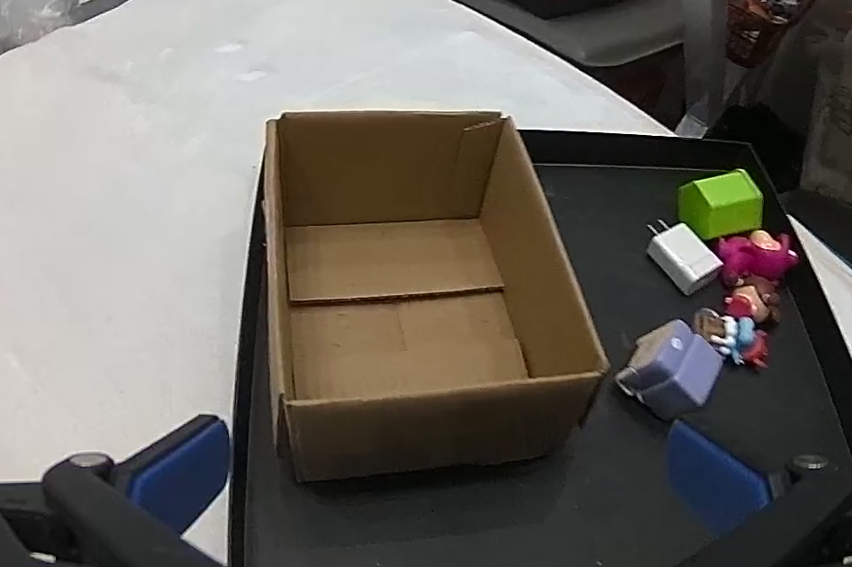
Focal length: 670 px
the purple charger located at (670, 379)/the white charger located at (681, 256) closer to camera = purple charger
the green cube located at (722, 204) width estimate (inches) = 2
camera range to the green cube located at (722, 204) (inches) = 18
